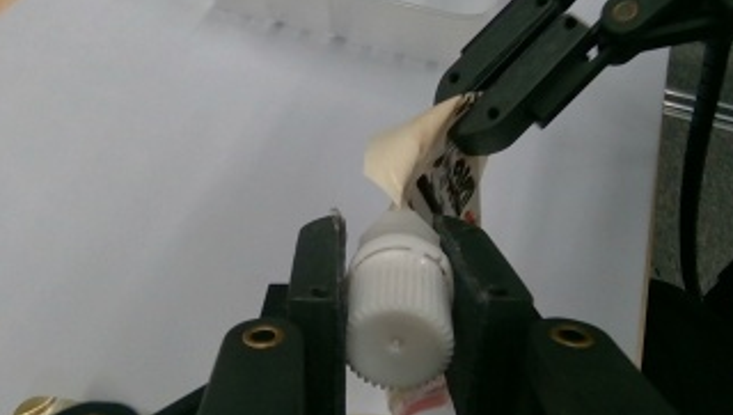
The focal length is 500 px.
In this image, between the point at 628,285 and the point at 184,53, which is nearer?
the point at 628,285

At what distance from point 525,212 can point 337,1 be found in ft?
0.618

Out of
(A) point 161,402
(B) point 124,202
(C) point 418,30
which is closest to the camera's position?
(A) point 161,402

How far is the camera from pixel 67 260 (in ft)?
0.899

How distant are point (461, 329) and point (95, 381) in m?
0.229

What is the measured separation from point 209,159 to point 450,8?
22.2 centimetres

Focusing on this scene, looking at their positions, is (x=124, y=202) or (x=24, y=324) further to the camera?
(x=124, y=202)

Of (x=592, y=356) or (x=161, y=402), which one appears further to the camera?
(x=161, y=402)

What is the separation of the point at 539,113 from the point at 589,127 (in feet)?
0.779

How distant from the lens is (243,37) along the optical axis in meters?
0.376

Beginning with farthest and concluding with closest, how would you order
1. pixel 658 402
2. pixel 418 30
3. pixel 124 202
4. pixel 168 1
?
pixel 168 1 > pixel 418 30 > pixel 124 202 > pixel 658 402

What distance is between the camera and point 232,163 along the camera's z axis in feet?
1.028

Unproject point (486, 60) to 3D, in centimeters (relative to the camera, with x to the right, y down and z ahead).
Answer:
(3.1, -3.8, 13.2)

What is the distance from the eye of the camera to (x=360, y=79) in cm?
35.7

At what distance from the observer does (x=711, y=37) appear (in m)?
0.126

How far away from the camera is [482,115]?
12.7 cm

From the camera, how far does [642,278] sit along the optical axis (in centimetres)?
28.2

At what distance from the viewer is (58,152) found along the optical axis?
0.314m

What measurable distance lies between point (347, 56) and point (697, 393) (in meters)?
0.326

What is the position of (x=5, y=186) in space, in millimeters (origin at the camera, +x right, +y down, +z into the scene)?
(-227, -13, 298)

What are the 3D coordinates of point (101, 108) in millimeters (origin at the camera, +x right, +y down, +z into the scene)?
(-183, -68, 335)

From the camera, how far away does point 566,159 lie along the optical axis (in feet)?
1.065

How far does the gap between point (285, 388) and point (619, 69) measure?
0.382 m
